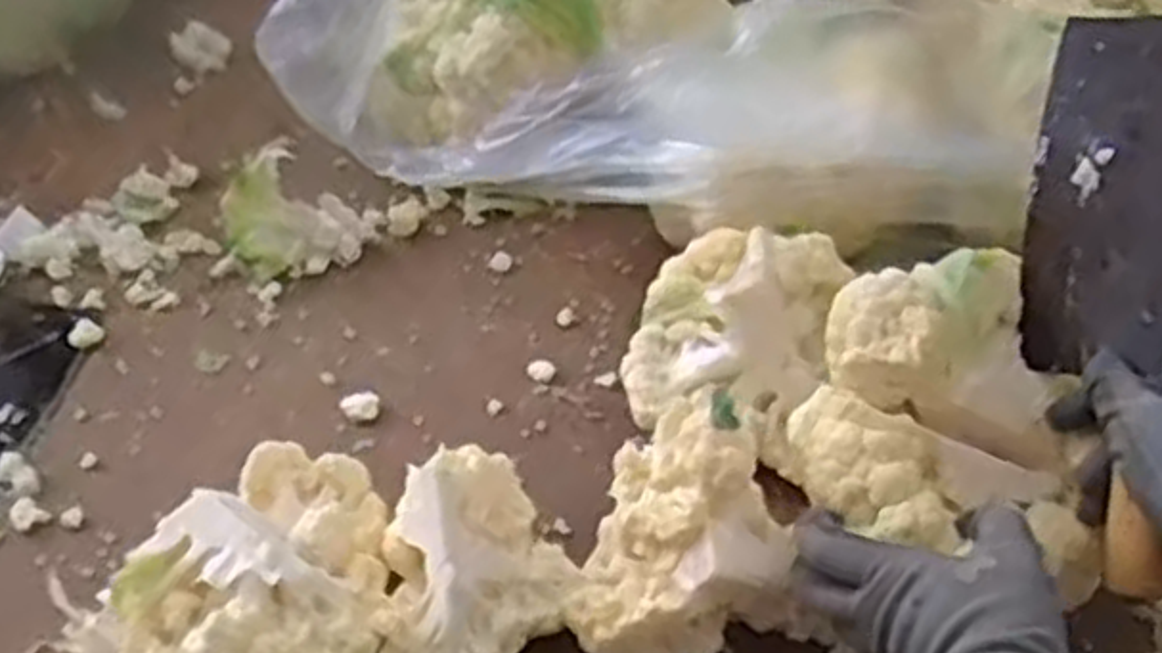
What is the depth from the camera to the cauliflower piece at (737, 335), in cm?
75.8
